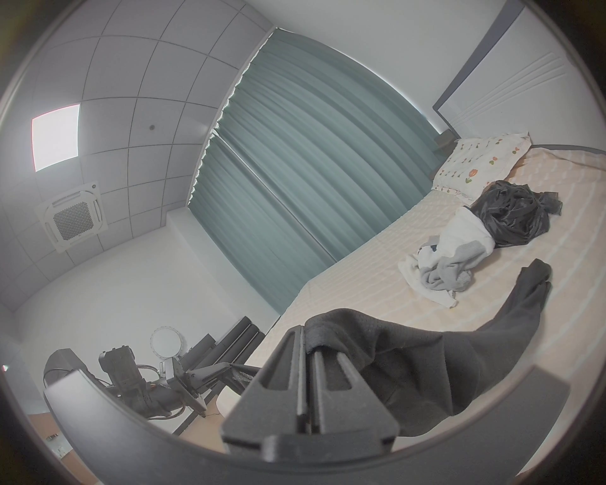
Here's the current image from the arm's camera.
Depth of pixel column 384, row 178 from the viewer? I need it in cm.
141.1
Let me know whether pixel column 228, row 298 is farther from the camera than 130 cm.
Yes.
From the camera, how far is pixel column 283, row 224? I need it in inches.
82.0
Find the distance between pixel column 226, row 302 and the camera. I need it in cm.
260.2
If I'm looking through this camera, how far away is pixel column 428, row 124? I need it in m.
1.048
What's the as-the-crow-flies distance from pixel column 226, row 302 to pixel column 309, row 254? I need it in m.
1.748
